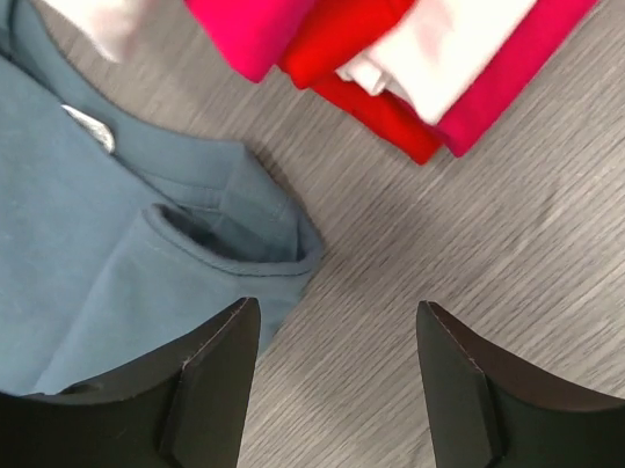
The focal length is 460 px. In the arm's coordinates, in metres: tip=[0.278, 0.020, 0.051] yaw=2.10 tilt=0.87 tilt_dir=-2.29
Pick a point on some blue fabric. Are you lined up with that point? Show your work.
Blue fabric: pixel (106, 254)
Spot straight below the gripper: (368, 298)
Gap right in the image ≈ -0.131 m
Gap up in the image ≈ 0.015 m
Image right, in the arm's axes = (cos(yaw), sin(yaw)) = (cos(2.10), sin(2.10)) = (-0.505, 0.863)
Image up, in the arm's axes = (-sin(yaw), cos(yaw)) = (-0.863, -0.505)
Move = gap right × image right + gap up × image up = -0.131 × (-0.505, 0.863) + 0.015 × (-0.863, -0.505) = (0.053, -0.121) m
Target = tip + move = (0.278, 0.020) + (0.053, -0.121) = (0.331, -0.101) m
Distance to move = √(0.053² + (-0.121)²) = 0.132 m
Lined up (within 0.02 m)? 0.132 ≥ 0.02, so no
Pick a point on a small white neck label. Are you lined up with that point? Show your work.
Small white neck label: pixel (101, 132)
Spot straight below the gripper: (368, 298)
Gap right in the image ≈ -0.132 m
Gap up in the image ≈ 0.074 m
Image right, in the arm's axes = (cos(yaw), sin(yaw)) = (cos(2.10), sin(2.10)) = (-0.505, 0.863)
Image up, in the arm's axes = (-sin(yaw), cos(yaw)) = (-0.863, -0.505)
Move = gap right × image right + gap up × image up = -0.132 × (-0.505, 0.863) + 0.074 × (-0.863, -0.505) = (0.003, -0.151) m
Target = tip + move = (0.278, 0.020) + (0.003, -0.151) = (0.281, -0.131) m
Distance to move = √(0.003² + (-0.151)²) = 0.151 m
Lined up (within 0.02 m)? 0.151 ≥ 0.02, so no
